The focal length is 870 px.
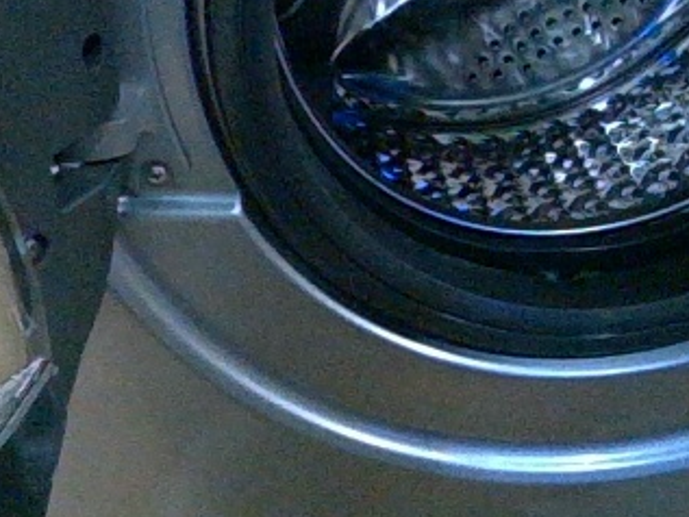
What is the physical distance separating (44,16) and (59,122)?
0.04 m

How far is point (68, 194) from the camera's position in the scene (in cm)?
33.2

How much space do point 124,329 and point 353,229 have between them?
0.419ft

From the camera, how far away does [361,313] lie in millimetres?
460

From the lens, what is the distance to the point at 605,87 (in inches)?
28.71

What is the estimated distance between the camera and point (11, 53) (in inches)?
10.73

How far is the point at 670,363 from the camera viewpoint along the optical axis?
481 mm

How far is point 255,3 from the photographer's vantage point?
0.35 meters

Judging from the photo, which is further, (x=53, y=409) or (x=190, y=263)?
(x=190, y=263)

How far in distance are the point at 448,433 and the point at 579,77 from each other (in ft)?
1.27

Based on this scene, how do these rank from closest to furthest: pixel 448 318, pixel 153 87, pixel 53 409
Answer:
1. pixel 53 409
2. pixel 153 87
3. pixel 448 318

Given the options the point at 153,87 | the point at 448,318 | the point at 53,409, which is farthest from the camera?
the point at 448,318

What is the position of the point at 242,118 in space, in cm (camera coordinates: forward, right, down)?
(38.3, -4.5, -6.2)

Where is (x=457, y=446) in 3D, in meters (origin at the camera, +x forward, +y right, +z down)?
(0.512, 0.066, 0.110)

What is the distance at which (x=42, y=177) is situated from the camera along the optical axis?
12.08 inches

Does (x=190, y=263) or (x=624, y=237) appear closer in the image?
(x=190, y=263)

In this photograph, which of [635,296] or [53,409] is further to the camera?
[635,296]

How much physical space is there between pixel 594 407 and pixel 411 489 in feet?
0.39

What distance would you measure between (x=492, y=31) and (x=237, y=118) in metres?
0.49

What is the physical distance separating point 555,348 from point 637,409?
63mm

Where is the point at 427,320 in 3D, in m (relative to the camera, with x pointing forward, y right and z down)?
(0.475, 0.045, 0.033)

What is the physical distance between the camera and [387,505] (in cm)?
53.7

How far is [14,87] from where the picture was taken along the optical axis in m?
0.28
